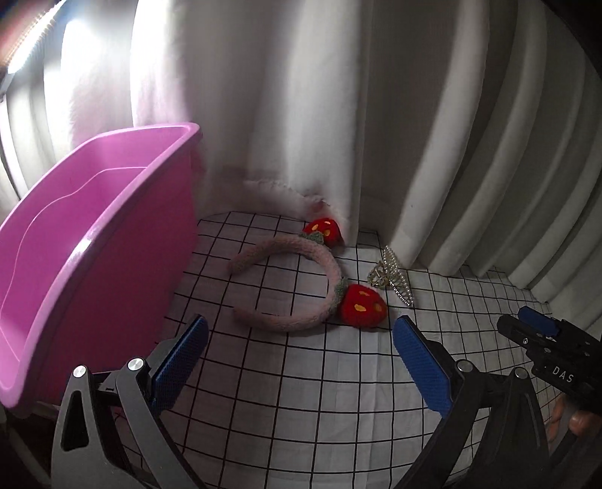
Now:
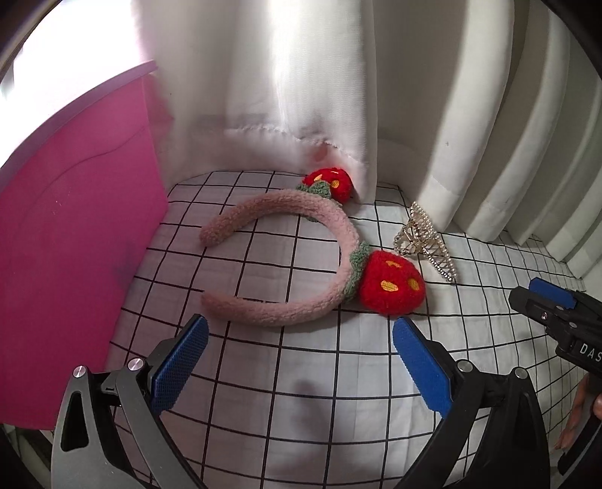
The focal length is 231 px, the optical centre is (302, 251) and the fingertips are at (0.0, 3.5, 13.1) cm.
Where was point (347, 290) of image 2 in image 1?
[331, 309]
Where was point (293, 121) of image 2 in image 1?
[299, 183]
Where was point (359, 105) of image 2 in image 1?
[349, 178]
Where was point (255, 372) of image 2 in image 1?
[269, 362]
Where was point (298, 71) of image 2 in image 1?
[305, 146]
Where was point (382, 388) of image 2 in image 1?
[354, 376]
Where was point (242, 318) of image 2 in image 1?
[261, 325]
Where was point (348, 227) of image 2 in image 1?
[334, 267]
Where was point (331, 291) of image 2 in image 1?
[321, 309]
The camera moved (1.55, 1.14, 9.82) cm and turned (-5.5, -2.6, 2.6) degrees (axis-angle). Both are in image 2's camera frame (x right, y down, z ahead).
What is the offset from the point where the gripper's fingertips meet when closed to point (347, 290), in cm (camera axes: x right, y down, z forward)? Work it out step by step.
Match in image 1: (331, 309)
Lens distortion: small
Corrected for the turn = (331, 309) rotated by (5.5, 2.6, -2.6) degrees = (343, 285)
Parallax in y = 285 − 290 = -5 px, too small to triangulate
Depth ≈ 17.7 cm
Right of the camera = (x − centre x) × depth / focal length = (347 − 302) × 17.7 / 231 = 3.4 cm
Down from the camera = (y − centre y) × depth / focal length = (290 − 251) × 17.7 / 231 = 3.0 cm
Offset = (right, down, depth) − fingertips = (3.4, 3.0, 17.7) − (0.0, 3.5, 13.1) = (3.4, -0.5, 4.6) cm
Would the fingertips close on that exact spot? no
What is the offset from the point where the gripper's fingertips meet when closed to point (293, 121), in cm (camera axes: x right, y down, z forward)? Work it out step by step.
Match in image 1: (299, 183)
Lens distortion: too large to triangulate
Depth ≈ 23.9 cm
Right of the camera ≈ -1.1 cm
Down from the camera ≈ -15.2 cm
Offset = (right, down, depth) − fingertips = (-1.1, -15.2, 23.9) − (0.0, 3.5, 13.1) = (-1.1, -18.7, 10.8) cm
Would the fingertips close on that exact spot? no
